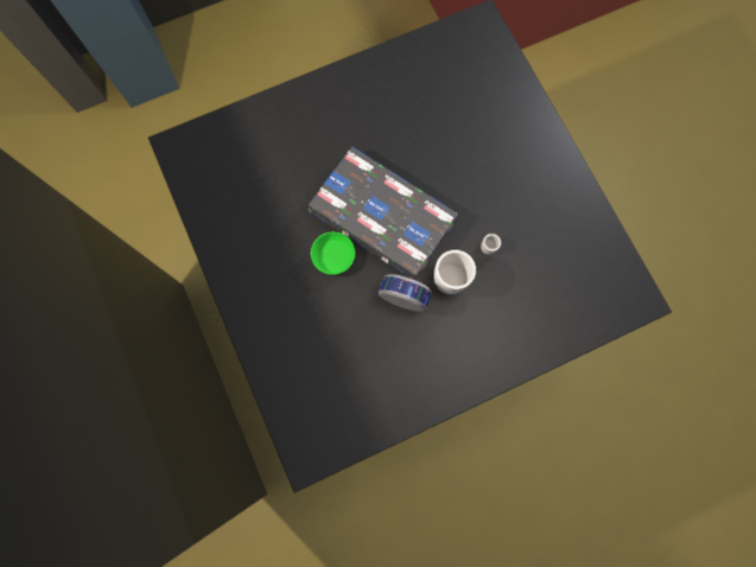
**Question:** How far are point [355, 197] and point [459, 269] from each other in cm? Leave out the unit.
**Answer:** 22.4

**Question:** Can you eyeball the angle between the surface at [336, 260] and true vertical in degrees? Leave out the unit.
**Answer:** 90

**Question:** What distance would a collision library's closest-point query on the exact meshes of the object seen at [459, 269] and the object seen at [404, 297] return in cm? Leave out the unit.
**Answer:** 2.0

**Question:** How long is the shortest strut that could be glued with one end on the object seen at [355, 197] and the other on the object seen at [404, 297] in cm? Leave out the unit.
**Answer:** 1.8

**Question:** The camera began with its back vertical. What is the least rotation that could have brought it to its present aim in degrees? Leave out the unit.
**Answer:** 77

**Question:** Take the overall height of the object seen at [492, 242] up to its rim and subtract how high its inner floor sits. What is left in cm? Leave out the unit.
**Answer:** 2.4

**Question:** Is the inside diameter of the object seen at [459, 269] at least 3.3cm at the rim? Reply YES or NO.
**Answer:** YES

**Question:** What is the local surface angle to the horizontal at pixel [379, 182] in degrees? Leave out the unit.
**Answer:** 0

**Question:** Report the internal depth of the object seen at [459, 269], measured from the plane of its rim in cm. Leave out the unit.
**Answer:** 6.3

